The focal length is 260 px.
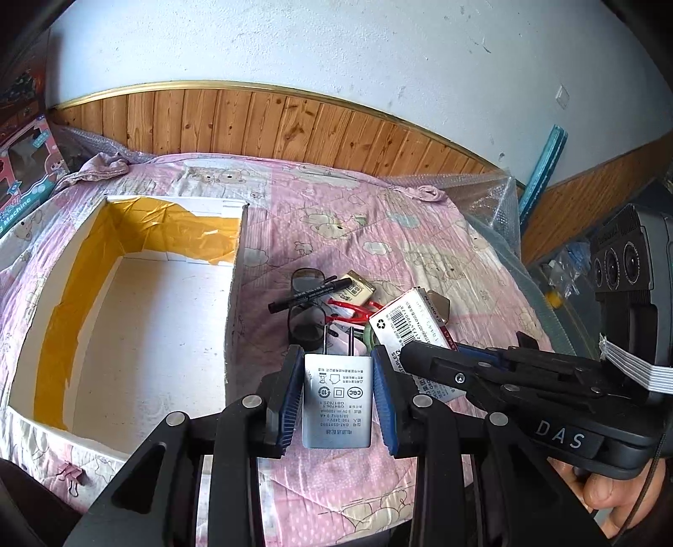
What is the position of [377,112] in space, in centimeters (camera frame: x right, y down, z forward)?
(11.7, -49.1, 60.9)

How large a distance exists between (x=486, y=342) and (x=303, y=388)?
47.1cm

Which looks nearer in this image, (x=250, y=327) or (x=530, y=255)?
(x=250, y=327)

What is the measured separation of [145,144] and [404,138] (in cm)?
76.9

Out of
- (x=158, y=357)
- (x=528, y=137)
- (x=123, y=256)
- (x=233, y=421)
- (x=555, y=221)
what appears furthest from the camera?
(x=555, y=221)

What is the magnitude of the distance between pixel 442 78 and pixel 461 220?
47.2 cm

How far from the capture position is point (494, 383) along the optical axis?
9.1 centimetres

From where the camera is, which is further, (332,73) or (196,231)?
(332,73)

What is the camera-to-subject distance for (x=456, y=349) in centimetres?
13.1

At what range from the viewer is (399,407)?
0.252 ft

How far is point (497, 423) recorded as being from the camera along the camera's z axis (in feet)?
0.20

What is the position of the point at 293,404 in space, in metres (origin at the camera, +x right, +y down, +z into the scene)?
(-0.016, 0.045, 0.089)

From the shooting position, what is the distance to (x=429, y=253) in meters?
0.59

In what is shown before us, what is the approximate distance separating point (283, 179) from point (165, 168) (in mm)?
328

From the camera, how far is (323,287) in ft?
1.19

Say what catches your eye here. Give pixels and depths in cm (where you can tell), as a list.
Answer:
- white plug adapter (337, 400): 10.5 cm
- open cardboard box (236, 269)

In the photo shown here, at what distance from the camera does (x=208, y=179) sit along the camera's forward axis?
21.12 inches

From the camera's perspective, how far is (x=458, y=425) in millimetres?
69
